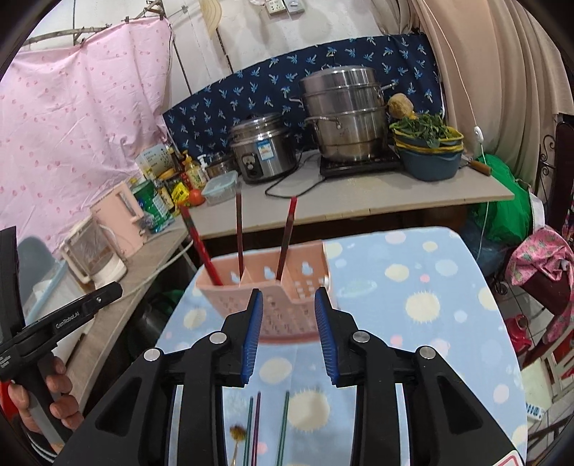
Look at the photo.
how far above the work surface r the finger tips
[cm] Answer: 21.7 cm.
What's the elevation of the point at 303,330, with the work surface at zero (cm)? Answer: 3.1 cm.
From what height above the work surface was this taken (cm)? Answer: 31.6 cm.
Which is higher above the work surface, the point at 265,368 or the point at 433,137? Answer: The point at 433,137.
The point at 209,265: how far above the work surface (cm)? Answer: 14.1 cm.
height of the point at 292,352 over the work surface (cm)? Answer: 0.0 cm.
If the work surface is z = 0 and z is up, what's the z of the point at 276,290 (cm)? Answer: 13.3 cm.
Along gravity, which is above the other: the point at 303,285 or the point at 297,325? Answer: The point at 303,285.
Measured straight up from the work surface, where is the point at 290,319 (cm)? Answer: 6.6 cm.
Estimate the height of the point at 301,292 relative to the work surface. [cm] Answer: 5.6 cm.
